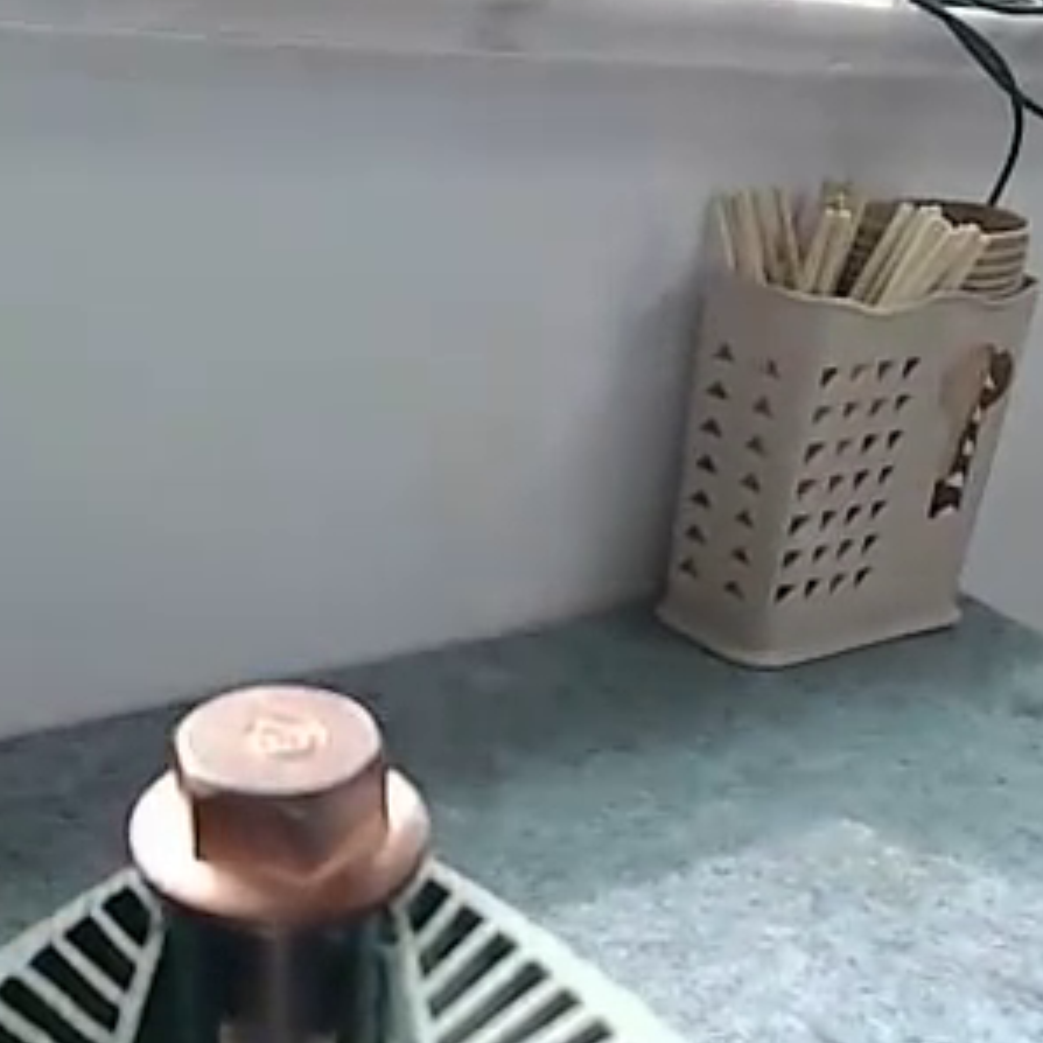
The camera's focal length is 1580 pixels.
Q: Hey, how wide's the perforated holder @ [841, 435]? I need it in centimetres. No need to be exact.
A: 14 centimeters or so.
